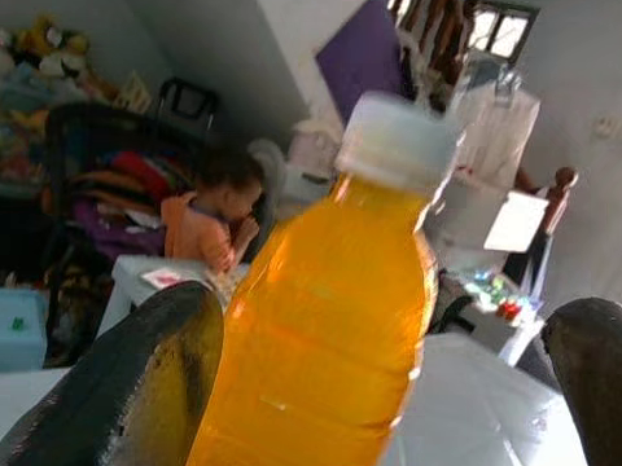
The white cap at (398, 145) narrower than 1.3in? Answer yes or no.
Yes.
To reach the white cap at (398, 145) in this image, which way should the orange juice bottle go vertically?
up
